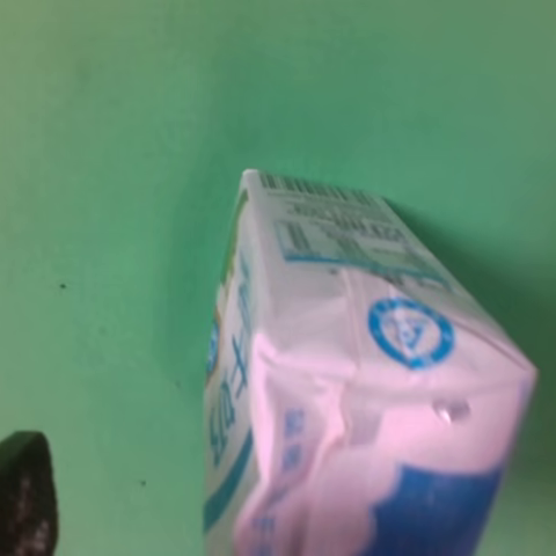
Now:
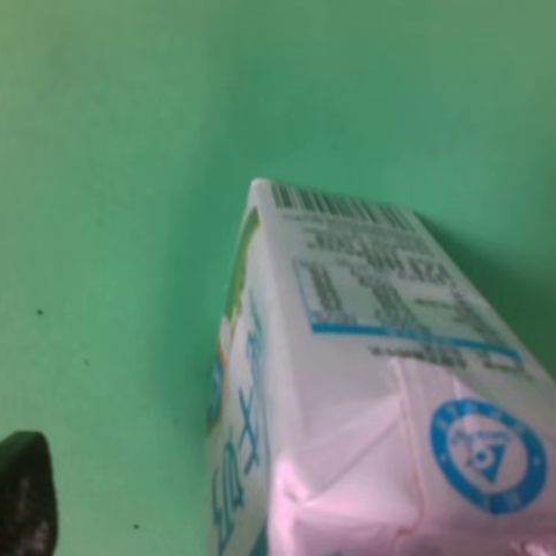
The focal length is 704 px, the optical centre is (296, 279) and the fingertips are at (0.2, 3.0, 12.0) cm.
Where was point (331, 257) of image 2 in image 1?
[306, 220]
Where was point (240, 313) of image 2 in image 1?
[233, 274]
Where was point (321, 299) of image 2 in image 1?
[294, 243]
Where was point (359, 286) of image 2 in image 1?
[326, 238]
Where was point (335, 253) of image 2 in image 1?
[309, 217]
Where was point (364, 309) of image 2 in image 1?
[328, 250]
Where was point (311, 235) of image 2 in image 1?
[290, 206]
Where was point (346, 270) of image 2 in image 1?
[317, 228]
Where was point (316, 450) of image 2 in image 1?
[283, 327]
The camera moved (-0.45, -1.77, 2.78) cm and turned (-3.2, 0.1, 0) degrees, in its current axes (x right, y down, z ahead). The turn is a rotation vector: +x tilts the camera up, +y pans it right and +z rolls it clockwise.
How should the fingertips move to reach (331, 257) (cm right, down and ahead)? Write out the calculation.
In image 1: (306, 220)
Lens distortion: small
With the camera's turn undone = (306, 220) rotated by (3.2, -0.1, 0) degrees = (305, 180)
Shift in y = 180 - 257 = -77 px
Pixels from centre = 180 - 279 = -99 px
Depth = (focal length * move down - pixels from centre * move ahead) / shift = (704 * (-1.77) - (-99) * 2.78) / (-77) = (-1246.08 - (-275.22)) / (-77) = -970.86 / (-77) = 12.6 cm
Right of the camera = (x - centre x) * depth / focal length = (331 - 296) * 12.6 / 704 = 0.6 cm
Down from the camera = (y - centre y) * depth / focal length = (257 - 279) * 12.6 / 704 = -0.4 cm
Offset = (right, down, depth) - fingertips = (0.6, -0.4, 12.6) - (0.2, 3.0, 12.0) = (0.4, -3.4, 0.6) cm
Would closing now pinch that exact spot? no
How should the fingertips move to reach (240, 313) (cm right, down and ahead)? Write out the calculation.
In image 1: (233, 274)
Lens distortion: small
With the camera's turn undone = (233, 274) rotated by (3.2, -0.1, 0) degrees = (232, 235)
Shift in y = 235 - 313 = -78 px
Pixels from centre = 235 - 279 = -44 px
Depth = (focal length * move down - pixels from centre * move ahead) / shift = (704 * (-1.77) - (-44) * 2.78) / (-78) = (-1246.08 - (-122.32)) / (-78) = -1123.76 / (-78) = 14.4 cm
Right of the camera = (x - centre x) * depth / focal length = (240 - 296) * 14.4 / 704 = -1.1 cm
Down from the camera = (y - centre y) * depth / focal length = (313 - 279) * 14.4 / 704 = 0.7 cm
Offset = (right, down, depth) - fingertips = (-1.1, 0.7, 14.4) - (0.2, 3.0, 12.0) = (-1.3, -2.3, 2.4) cm
Would closing now pinch that exact spot? no
